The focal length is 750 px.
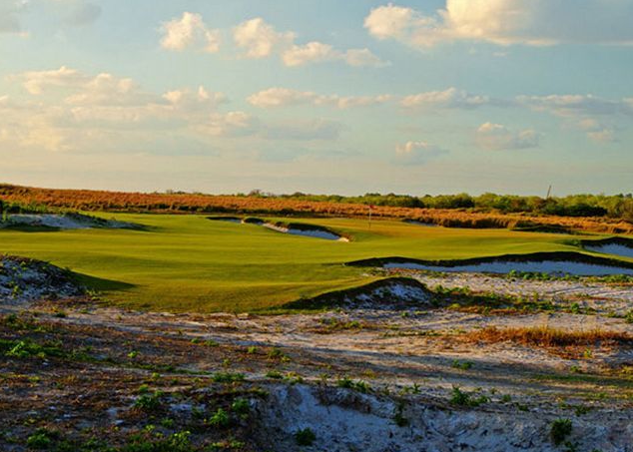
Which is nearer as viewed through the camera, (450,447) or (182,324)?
(450,447)

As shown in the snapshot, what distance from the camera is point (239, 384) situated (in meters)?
14.8

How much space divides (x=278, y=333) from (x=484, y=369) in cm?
724

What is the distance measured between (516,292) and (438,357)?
1449 centimetres

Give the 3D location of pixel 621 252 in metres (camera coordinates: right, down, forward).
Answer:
(24.10, 2.15, 57.90)

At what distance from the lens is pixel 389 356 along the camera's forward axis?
20.2 metres

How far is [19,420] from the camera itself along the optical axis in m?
12.3

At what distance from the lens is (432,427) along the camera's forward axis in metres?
13.8

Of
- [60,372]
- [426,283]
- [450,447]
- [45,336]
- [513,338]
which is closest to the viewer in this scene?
[450,447]

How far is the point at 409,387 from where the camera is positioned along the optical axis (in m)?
15.9

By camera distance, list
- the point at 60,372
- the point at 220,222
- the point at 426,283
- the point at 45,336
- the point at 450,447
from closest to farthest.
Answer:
1. the point at 450,447
2. the point at 60,372
3. the point at 45,336
4. the point at 426,283
5. the point at 220,222

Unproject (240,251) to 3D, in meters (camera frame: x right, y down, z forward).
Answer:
(-4.29, 1.47, 42.97)

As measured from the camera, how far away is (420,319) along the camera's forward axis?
90.5ft

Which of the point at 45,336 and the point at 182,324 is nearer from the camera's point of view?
the point at 45,336

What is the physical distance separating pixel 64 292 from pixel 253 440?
17545 millimetres

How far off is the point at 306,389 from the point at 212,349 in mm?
5473

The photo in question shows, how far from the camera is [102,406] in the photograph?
1340cm

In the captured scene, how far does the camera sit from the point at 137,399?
13.7 m

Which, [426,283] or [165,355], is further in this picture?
[426,283]

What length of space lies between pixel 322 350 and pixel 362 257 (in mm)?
20261

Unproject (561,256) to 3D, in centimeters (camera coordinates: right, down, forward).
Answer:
(1464, 186, 4400)

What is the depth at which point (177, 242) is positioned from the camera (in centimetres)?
4774

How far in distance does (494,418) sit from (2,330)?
12087mm
